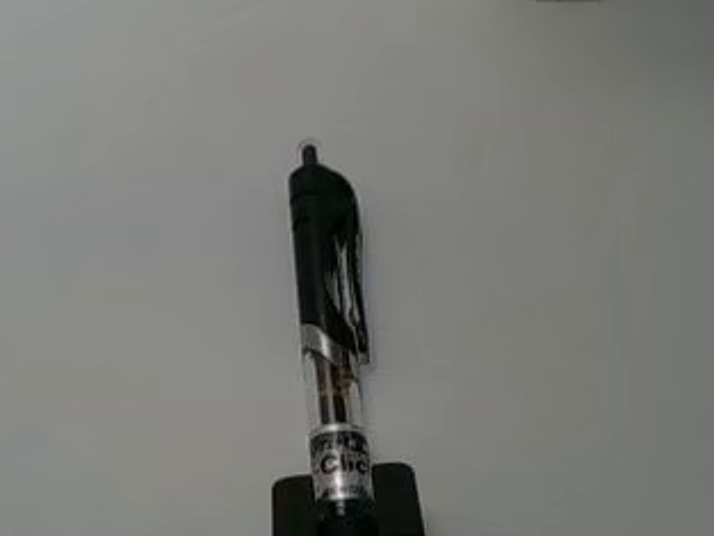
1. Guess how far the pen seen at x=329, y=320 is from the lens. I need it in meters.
0.191 meters, roughly.
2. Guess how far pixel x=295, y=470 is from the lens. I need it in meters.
0.189 meters, roughly.
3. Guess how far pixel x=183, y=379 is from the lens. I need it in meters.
0.199 meters, roughly.
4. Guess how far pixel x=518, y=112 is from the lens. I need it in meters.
0.224 meters, roughly.
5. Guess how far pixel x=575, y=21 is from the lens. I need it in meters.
0.239 meters, roughly.
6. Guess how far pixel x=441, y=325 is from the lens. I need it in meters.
0.199 meters, roughly.
